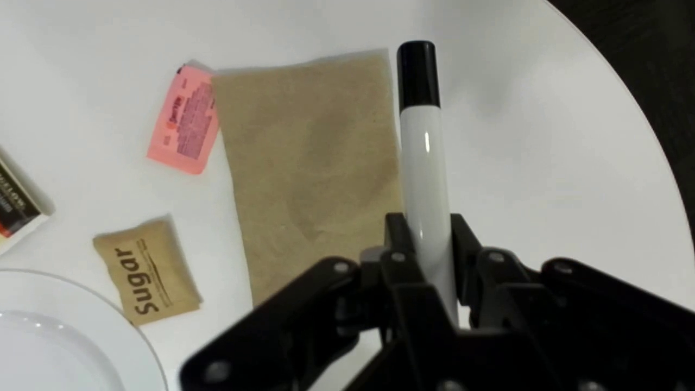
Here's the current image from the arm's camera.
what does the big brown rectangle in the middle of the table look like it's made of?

It looks like brown paper.

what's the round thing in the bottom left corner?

It's a white plate, partly out of frame.

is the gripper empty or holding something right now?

It's holding a white marker or pen with a black end.

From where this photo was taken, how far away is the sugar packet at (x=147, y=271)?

About 0.252 meters.

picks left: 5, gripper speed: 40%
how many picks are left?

There are 5 picks left.

